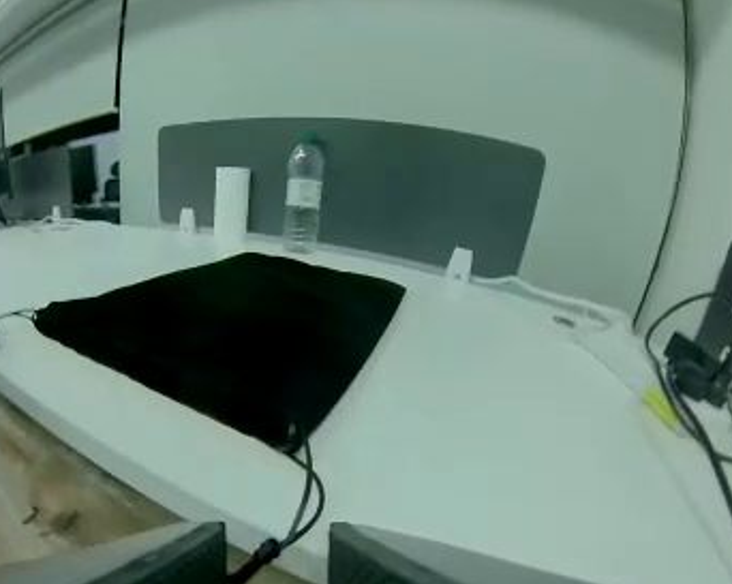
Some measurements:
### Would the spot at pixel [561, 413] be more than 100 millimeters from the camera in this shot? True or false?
true

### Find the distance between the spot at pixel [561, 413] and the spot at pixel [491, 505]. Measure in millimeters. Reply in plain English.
The Euclidean distance from the spot at pixel [561, 413] to the spot at pixel [491, 505] measures 132 millimeters.

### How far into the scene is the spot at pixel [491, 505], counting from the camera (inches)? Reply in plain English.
The spot at pixel [491, 505] appears at a camera distance of 5.2 inches.

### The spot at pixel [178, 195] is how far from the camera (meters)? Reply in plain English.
The distance from the camera to the spot at pixel [178, 195] is 0.699 meters.

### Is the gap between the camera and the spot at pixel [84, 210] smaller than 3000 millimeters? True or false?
true

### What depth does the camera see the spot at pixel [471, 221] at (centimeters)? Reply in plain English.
Measured from the camera, the spot at pixel [471, 221] is 60.3 centimeters away.

